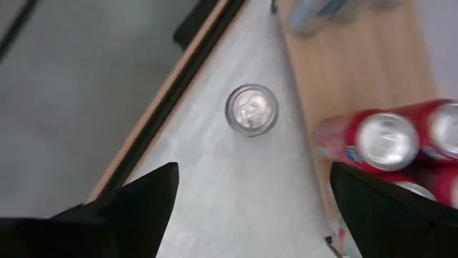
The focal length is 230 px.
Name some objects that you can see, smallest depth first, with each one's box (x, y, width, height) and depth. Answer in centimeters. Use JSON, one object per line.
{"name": "red soda can", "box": [390, 99, 68, 64], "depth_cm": 21.5}
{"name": "red soda can", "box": [314, 109, 105, 64], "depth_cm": 21.8}
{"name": "red soda can", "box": [411, 163, 47, 46], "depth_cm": 22.2}
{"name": "silver soda can", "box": [225, 85, 53, 52], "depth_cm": 26.7}
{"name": "silver soda can", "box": [289, 0, 54, 36], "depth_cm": 28.2}
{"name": "wooden tray", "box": [277, 0, 160, 222], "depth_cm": 33.9}

